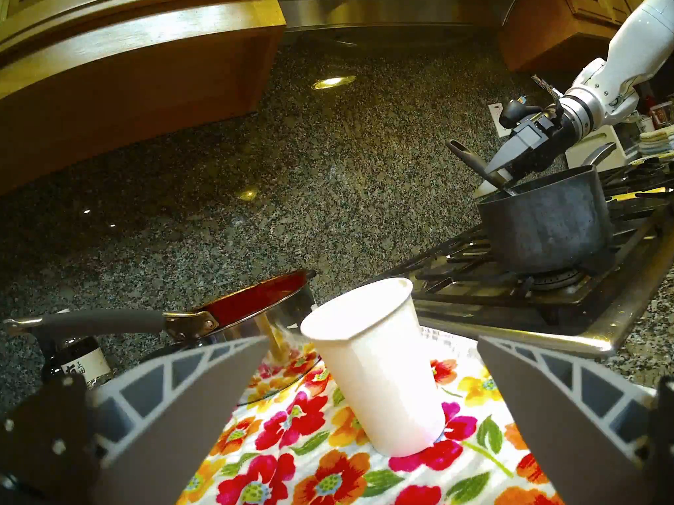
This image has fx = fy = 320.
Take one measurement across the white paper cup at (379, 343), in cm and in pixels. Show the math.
True span ≈ 12.6 cm
Edge pixels: (347, 292), (437, 437)
Apparent span = √((437 − 347)² + (437 − 292)²) = 171 px
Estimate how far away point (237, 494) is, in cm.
21.8
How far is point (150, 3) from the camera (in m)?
0.323
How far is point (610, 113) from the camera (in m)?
0.448
